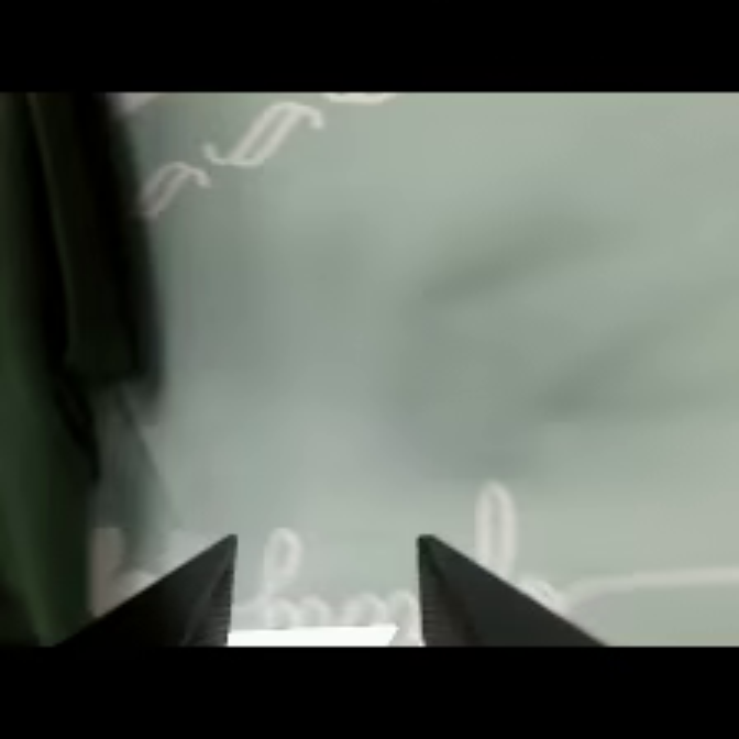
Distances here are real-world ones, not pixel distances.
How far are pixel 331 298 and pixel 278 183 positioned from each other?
0.103 feet

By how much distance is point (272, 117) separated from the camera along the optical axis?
0.599ft

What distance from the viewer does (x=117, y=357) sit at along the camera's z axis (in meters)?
0.227

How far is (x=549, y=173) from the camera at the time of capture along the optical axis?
0.156 m

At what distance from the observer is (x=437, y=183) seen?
0.553 ft

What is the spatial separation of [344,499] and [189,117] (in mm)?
109

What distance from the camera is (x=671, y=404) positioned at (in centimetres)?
16.0

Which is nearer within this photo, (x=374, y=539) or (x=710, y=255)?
(x=710, y=255)

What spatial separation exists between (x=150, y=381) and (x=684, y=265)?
0.494 ft

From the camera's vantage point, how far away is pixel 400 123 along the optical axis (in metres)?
0.168

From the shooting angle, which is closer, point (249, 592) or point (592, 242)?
point (592, 242)

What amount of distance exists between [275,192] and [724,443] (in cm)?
11.7

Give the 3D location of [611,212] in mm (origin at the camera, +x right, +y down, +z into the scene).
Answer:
(59, -40, 153)

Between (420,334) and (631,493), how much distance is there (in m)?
0.060

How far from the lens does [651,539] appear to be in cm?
17.2

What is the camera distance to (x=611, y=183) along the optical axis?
151mm

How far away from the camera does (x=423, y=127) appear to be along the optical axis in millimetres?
166

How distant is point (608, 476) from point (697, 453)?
0.019 m

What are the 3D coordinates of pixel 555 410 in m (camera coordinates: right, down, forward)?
(0.054, 0.000, 0.173)

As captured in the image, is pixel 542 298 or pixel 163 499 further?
pixel 163 499

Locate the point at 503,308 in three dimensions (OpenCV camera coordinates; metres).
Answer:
(0.041, -0.023, 0.171)
